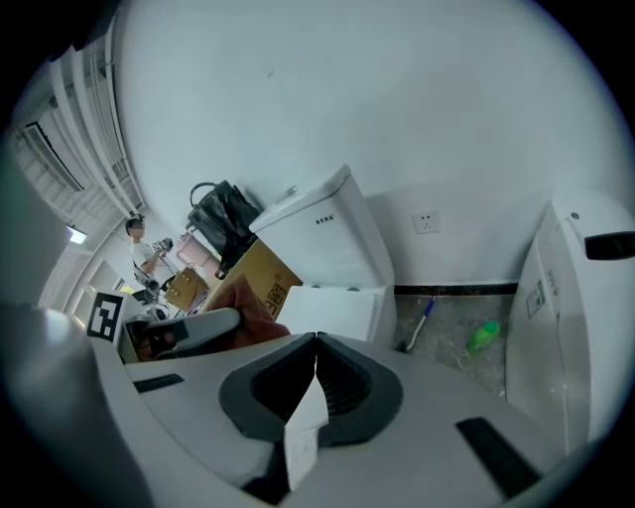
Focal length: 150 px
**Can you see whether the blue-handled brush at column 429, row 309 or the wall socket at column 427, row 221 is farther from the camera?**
The blue-handled brush, by depth.

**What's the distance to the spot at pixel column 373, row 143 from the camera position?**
0.317 m or so.

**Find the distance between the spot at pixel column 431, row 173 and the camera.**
About 0.304 m from the camera.

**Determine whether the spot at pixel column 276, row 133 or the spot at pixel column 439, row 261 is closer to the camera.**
The nearer one is the spot at pixel column 276, row 133.

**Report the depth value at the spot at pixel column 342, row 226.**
Maybe 0.305 m.

